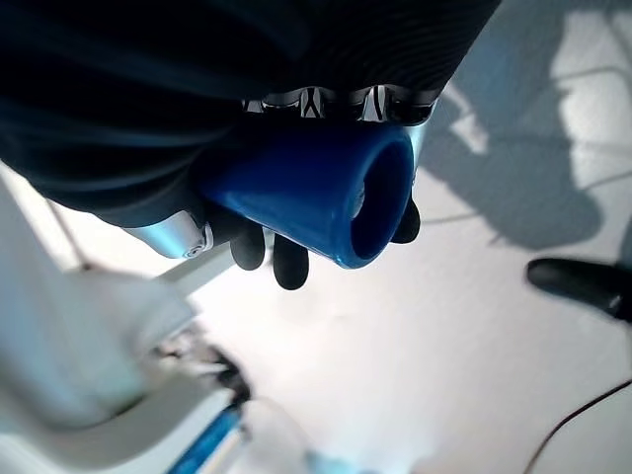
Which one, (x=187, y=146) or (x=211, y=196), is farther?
(x=211, y=196)

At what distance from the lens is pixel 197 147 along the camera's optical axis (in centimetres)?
6.4

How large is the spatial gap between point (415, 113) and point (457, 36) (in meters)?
0.03

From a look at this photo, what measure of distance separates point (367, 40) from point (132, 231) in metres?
0.07

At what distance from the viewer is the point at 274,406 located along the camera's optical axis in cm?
106.3

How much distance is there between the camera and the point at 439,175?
50.9cm

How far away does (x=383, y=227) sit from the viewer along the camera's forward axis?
0.326ft

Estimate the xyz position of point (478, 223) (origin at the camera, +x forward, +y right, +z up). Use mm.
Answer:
(513, 292, 47)

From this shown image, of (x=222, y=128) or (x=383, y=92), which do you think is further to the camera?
(x=383, y=92)

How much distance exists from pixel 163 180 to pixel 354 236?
0.05 metres

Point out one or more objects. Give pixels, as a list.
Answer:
- blue handle (326, 197)

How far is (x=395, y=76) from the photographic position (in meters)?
0.08

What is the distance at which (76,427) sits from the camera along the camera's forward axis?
239 mm

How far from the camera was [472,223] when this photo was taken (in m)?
0.52

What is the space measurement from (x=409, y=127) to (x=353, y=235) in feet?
0.15

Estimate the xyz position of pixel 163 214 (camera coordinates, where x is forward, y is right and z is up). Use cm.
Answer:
(8.1, -3.6, 1.0)

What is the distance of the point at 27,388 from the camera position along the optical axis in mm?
207

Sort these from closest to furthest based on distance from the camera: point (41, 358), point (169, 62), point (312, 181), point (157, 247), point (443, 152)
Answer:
point (169, 62)
point (312, 181)
point (157, 247)
point (41, 358)
point (443, 152)
